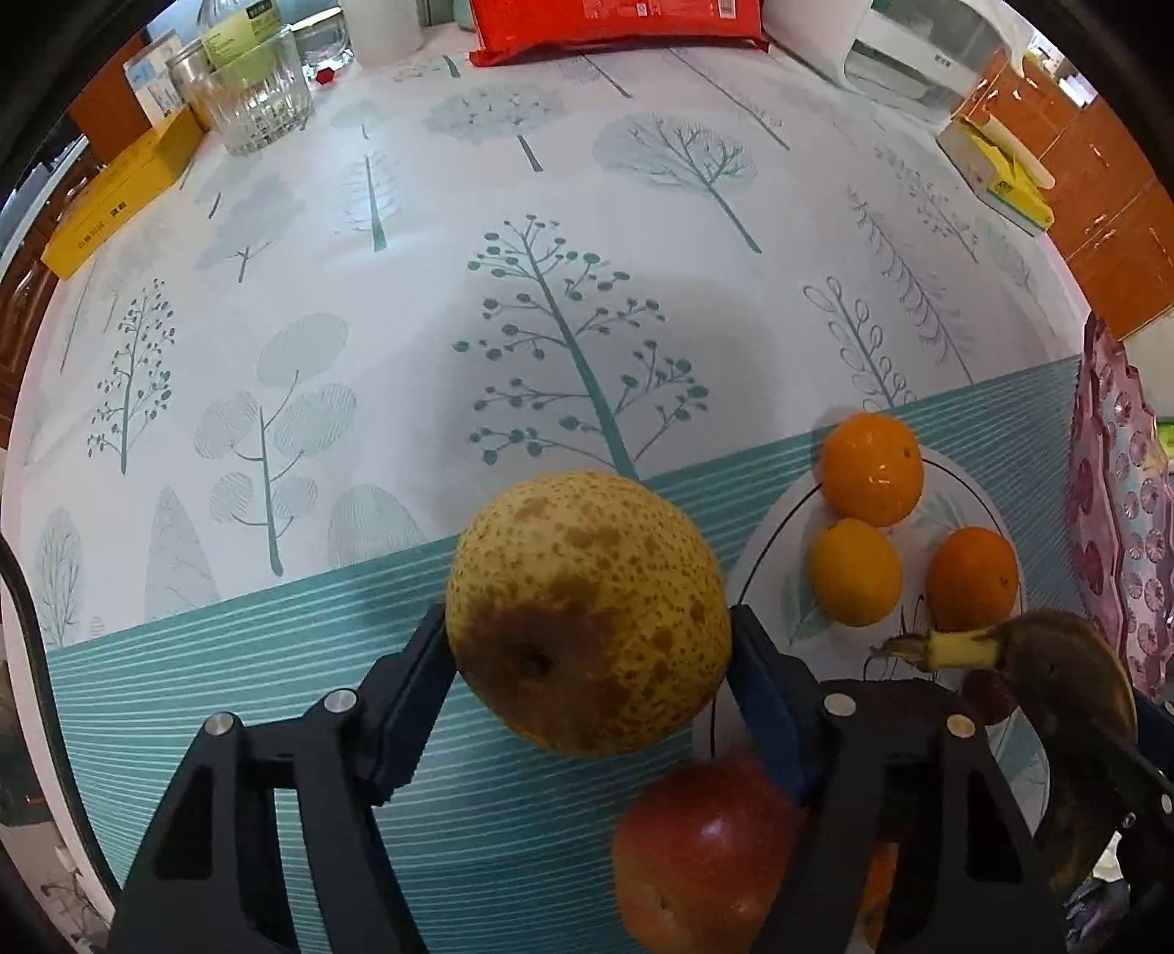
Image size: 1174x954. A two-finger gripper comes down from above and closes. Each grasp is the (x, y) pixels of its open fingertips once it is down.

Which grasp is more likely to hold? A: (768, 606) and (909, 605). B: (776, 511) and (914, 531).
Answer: B

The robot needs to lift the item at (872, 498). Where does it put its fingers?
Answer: [[786, 506], [906, 542]]

